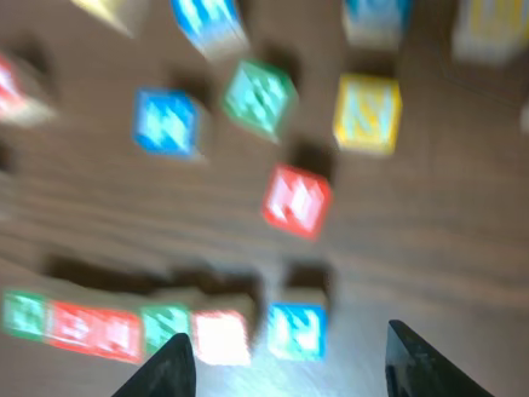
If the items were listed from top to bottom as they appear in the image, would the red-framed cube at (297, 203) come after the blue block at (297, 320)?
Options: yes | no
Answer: no
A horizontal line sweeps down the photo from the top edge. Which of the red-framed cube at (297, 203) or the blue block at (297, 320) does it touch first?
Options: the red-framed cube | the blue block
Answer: the red-framed cube
